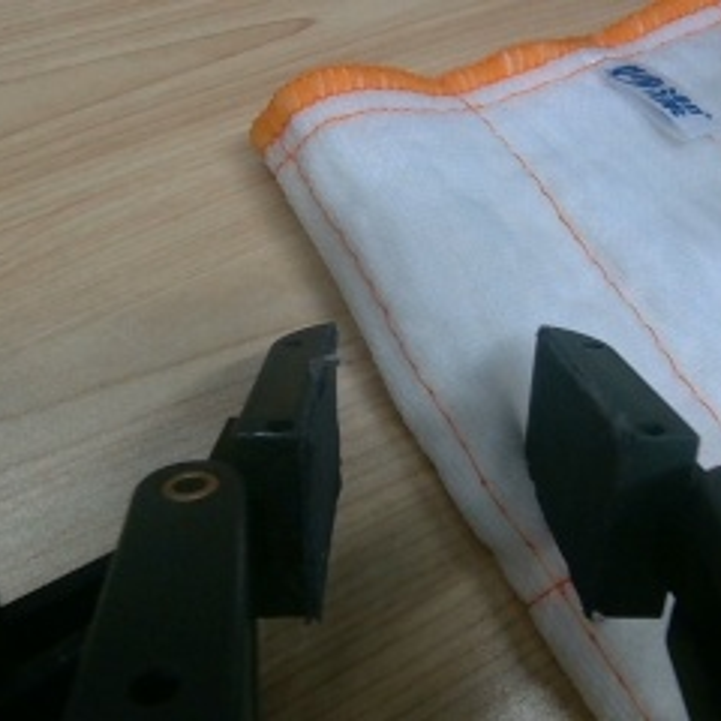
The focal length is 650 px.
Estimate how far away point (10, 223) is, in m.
0.12
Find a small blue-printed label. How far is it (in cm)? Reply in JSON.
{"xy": [647, 85], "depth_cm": 14.5}
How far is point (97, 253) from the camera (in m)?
0.12
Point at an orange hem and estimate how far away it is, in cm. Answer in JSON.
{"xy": [334, 82], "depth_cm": 12.5}
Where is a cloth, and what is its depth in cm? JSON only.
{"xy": [518, 199], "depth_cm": 12.7}
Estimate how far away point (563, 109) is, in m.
0.14
